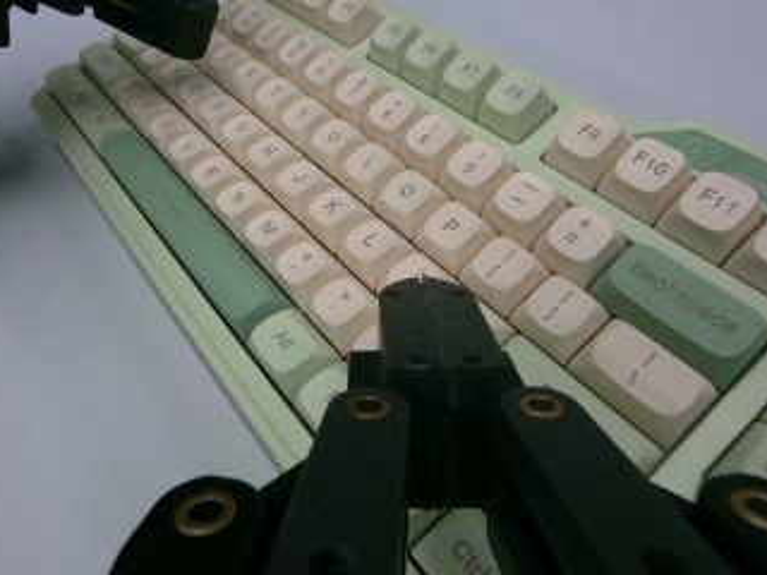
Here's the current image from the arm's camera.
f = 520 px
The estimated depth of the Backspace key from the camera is 4.6 in.
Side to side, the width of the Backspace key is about 0.7 in.
